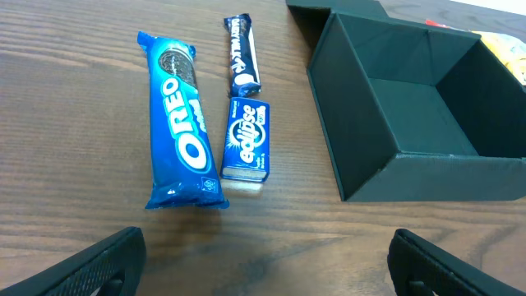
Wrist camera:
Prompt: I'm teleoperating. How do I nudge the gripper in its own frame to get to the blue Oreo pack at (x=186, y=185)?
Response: left by 52 mm, down by 29 mm, forward by 80 mm

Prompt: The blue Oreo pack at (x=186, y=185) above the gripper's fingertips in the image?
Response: yes

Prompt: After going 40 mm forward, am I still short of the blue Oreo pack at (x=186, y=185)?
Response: yes

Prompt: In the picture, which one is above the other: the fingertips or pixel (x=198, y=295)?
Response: the fingertips

